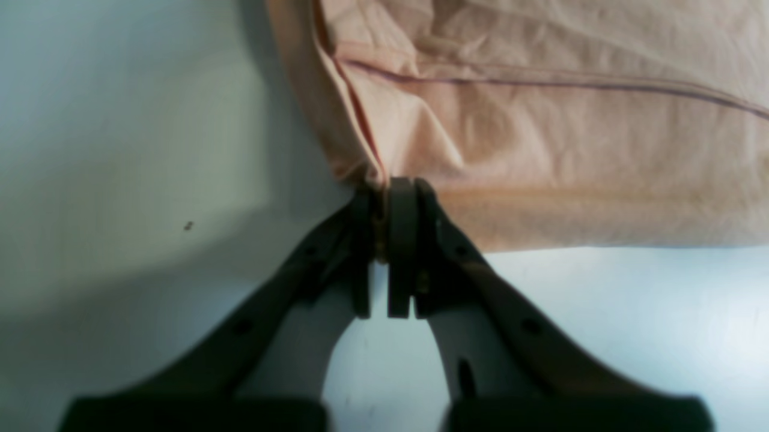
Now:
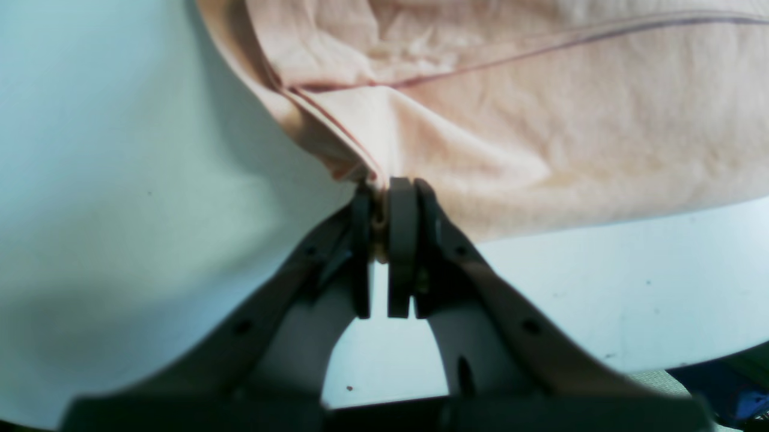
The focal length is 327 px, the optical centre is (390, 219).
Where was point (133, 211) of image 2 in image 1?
out of view
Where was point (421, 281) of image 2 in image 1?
on the gripper
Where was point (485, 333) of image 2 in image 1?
on the gripper
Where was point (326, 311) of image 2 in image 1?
on the gripper
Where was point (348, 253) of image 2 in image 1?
on the gripper
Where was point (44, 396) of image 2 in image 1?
out of view
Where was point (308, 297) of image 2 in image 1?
on the gripper
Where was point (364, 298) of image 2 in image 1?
on the gripper
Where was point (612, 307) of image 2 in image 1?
out of view
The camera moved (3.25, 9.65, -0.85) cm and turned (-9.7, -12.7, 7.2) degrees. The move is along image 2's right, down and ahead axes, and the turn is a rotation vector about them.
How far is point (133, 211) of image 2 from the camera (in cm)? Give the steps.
In image 1: out of view, so can't triangulate
Estimated depth ~ 14.2 cm
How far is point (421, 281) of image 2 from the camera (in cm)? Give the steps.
In image 1: it moves with the camera, so can't triangulate
Estimated depth ~ 9.7 cm
